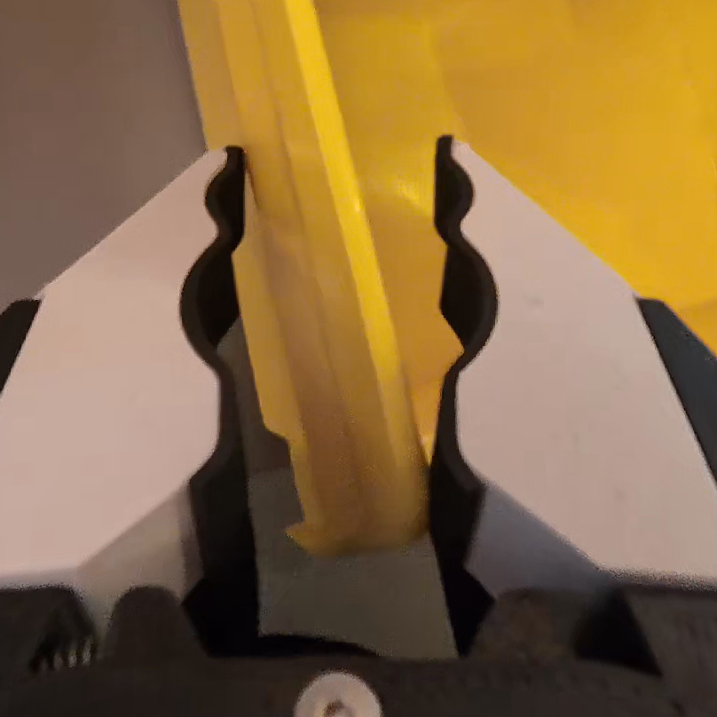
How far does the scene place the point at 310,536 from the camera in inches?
5.81

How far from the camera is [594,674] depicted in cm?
5.7

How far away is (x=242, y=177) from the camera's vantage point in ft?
0.42

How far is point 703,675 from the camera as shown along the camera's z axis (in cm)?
6.1

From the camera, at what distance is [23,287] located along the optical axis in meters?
0.17

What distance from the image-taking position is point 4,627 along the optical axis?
63 mm

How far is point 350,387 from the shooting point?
11.8cm
